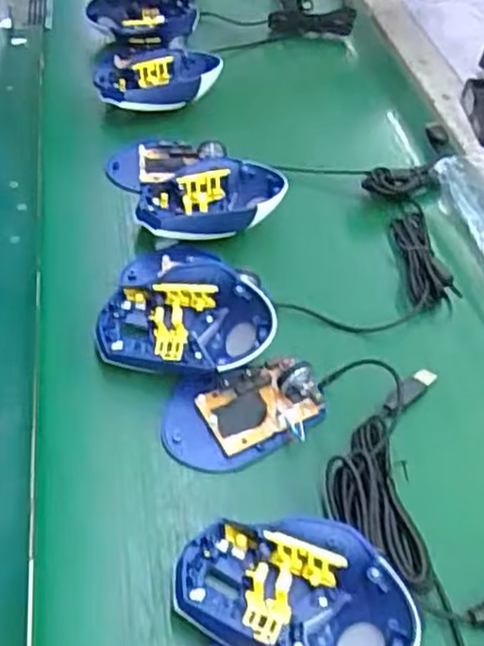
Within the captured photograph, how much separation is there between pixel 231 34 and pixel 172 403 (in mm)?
491

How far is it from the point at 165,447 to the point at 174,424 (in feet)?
0.05

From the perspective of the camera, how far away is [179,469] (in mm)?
431

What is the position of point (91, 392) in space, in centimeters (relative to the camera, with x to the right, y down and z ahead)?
(-10.1, 4.6, 45.5)

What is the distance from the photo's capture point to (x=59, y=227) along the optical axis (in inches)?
22.01

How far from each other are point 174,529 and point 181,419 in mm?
69

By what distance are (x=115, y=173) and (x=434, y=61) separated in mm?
396

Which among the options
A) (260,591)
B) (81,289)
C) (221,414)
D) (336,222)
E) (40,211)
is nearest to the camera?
(260,591)

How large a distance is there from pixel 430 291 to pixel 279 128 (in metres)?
0.40

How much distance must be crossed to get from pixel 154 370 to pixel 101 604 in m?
0.15

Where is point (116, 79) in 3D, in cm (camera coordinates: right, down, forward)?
(-12.4, -23.9, 64.9)

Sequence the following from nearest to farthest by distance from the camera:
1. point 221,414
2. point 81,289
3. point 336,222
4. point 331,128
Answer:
point 221,414 < point 81,289 < point 336,222 < point 331,128

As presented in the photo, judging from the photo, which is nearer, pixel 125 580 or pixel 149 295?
pixel 125 580

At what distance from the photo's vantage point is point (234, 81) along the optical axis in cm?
77.7

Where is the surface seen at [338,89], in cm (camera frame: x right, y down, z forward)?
(11.3, -27.6, 80.1)

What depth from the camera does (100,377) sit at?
0.46 m

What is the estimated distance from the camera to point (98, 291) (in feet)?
1.63

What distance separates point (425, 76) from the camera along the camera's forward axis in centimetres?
74.5

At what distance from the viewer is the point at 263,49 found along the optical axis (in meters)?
0.76

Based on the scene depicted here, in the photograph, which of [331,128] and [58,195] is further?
[331,128]

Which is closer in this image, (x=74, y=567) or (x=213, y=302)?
(x=74, y=567)

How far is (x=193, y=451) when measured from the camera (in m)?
0.44

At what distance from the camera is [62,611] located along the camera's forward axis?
0.38 meters
